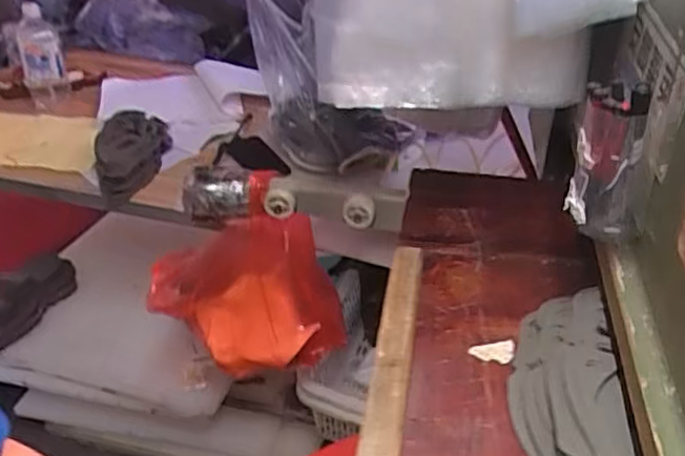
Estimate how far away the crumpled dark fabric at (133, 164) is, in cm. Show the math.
Edge pixels: (126, 109), (126, 202)
Real span ≈ 16.5 cm
Span in pixels = 202 − 109 = 93 px
Focal length ≈ 660 px
Depth = focal length × real span ÷ span in pixels = 660 × 16.5 ÷ 93 = 117.1 cm
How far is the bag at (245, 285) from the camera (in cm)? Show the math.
Edge pixels: (146, 307), (315, 245)
Real span ≈ 29.1 cm
Span in pixels = √((315 − 146)² + (307 − 245)²) = 180 px
Depth = focal length × real span ÷ span in pixels = 660 × 29.1 ÷ 180 = 106.7 cm
